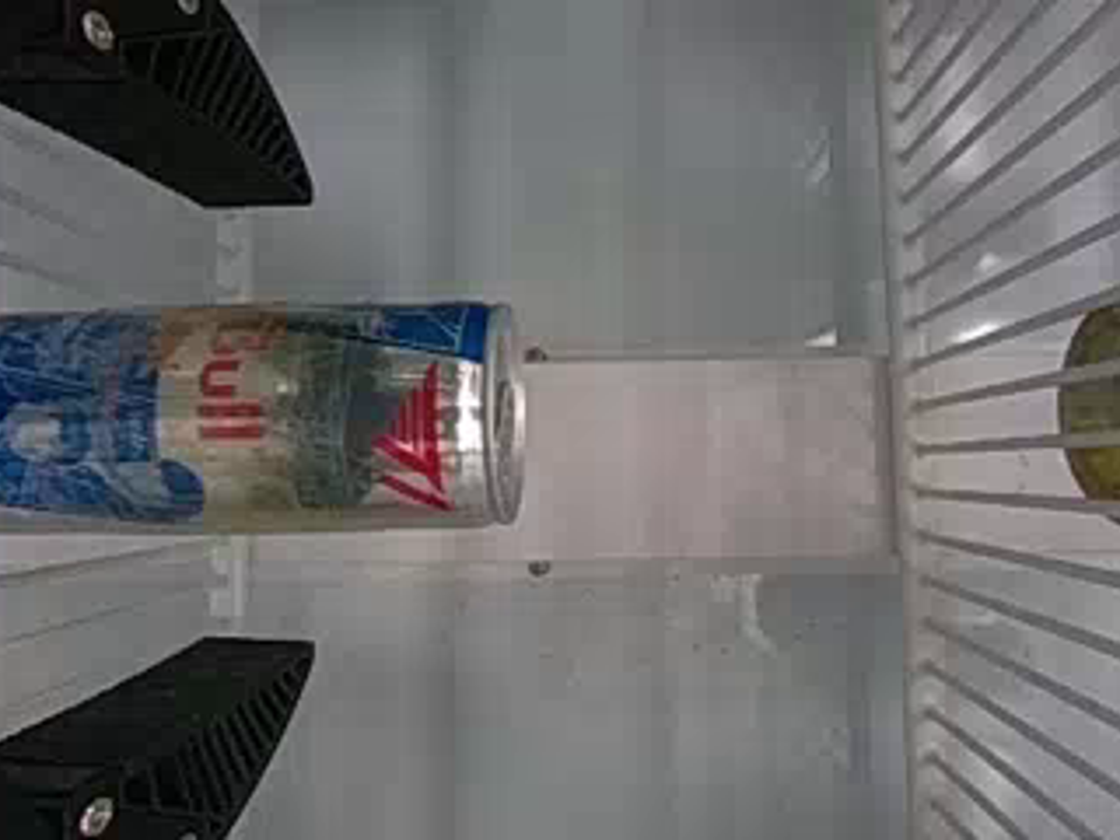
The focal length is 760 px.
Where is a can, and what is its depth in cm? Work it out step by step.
Location: (211, 418)
Opposite edges: (241, 306), (241, 530)
Size in pixels = 530 - 306 = 224 px
Real size ≈ 4.9 cm
Depth = focal length · real size / size in pixels = 760 · 4.9 / 224 = 16.6 cm
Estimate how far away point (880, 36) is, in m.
0.314
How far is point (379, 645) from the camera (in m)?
0.326
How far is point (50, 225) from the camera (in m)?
0.244
